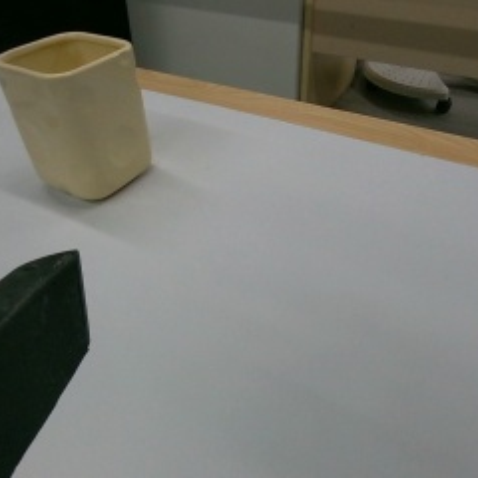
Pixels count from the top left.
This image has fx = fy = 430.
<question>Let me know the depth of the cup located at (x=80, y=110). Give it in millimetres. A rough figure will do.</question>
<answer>303 millimeters</answer>
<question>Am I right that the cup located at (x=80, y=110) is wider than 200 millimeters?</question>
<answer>No</answer>
